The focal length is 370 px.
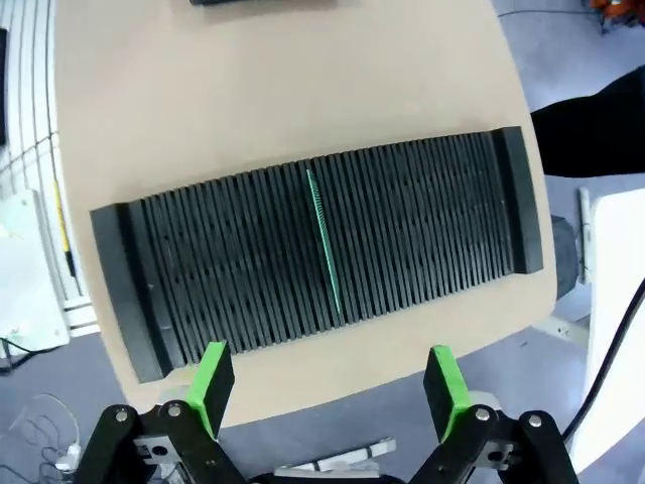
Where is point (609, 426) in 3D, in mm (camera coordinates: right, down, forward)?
(650, 395, 557)

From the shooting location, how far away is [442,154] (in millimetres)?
379

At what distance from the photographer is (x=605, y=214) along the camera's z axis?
0.478 metres

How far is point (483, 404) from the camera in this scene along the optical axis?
9.9cm

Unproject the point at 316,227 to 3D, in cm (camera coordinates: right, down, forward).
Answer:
(-0.5, -2.4, 36.1)

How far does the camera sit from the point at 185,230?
0.335 meters

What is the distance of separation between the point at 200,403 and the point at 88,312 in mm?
484

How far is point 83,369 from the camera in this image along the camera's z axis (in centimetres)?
116.5

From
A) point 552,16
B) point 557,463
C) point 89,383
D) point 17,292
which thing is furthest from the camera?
point 552,16

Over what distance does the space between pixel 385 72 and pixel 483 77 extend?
0.143 metres

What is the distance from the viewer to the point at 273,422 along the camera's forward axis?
4.291 ft

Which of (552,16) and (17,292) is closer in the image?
(17,292)

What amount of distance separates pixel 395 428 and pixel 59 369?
4.730 ft

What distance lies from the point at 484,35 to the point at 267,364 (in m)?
0.511

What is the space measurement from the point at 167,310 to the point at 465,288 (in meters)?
0.329

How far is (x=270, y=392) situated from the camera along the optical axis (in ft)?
1.269

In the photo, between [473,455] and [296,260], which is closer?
[473,455]

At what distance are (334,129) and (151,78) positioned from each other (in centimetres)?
21.3

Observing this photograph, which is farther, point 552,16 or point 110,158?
point 552,16

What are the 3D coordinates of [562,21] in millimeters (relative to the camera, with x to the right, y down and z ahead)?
(1353, -1294, 1396)

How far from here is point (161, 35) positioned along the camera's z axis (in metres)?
0.330

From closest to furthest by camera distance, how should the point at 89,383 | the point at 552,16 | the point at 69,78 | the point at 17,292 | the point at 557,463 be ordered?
the point at 557,463
the point at 69,78
the point at 17,292
the point at 89,383
the point at 552,16

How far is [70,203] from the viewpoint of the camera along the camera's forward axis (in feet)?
1.078
